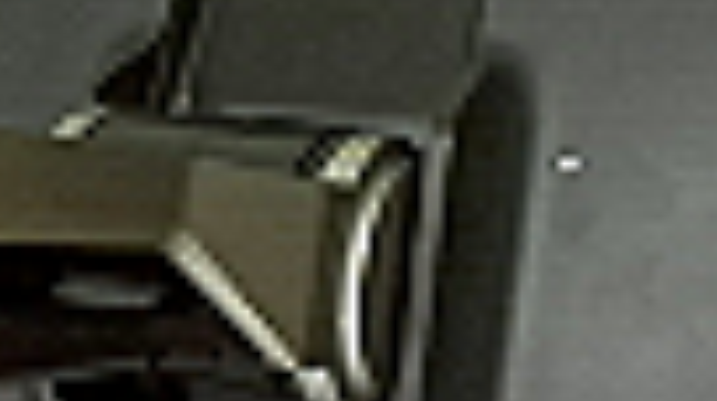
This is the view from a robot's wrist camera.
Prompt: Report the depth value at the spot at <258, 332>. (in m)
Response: ~0.354 m

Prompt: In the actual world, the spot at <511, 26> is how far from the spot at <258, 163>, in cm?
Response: ~14.4 cm

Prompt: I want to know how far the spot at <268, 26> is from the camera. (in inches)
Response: ~21.6 in

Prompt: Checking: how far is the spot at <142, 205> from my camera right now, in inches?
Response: ~11.8 in

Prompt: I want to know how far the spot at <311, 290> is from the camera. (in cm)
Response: ~37.3 cm

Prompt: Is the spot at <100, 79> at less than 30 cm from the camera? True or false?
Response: false

